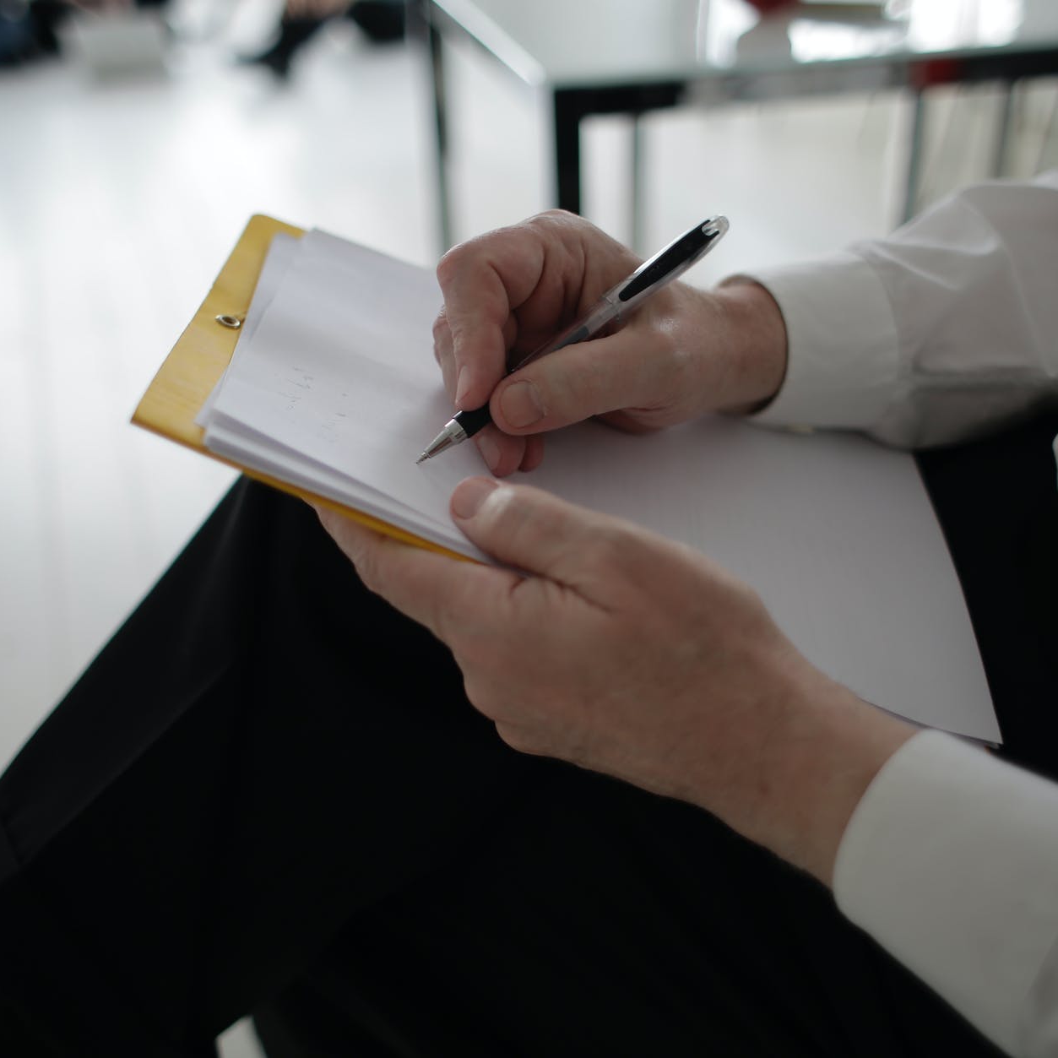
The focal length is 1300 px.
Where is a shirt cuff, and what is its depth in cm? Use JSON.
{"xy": [970, 870], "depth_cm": 40.6}
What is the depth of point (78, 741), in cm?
55.8
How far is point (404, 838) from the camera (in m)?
0.526
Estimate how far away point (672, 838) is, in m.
0.514
